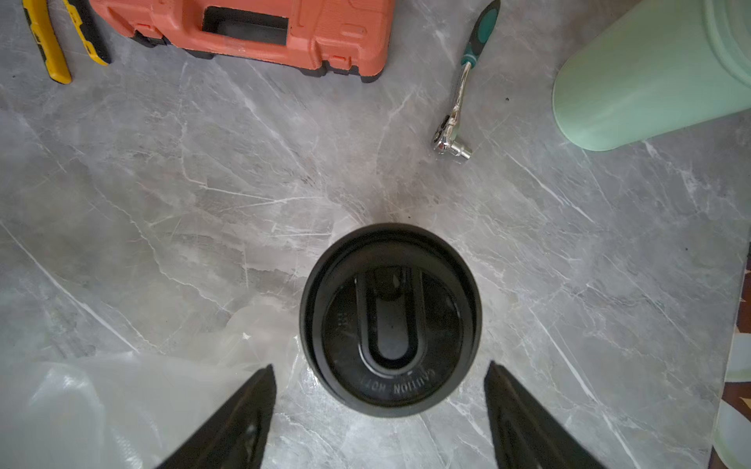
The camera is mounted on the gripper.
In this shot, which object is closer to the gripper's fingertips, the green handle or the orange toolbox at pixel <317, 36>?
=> orange toolbox
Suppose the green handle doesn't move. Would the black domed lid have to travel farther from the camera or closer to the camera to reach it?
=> farther
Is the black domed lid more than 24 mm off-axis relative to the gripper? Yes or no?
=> no
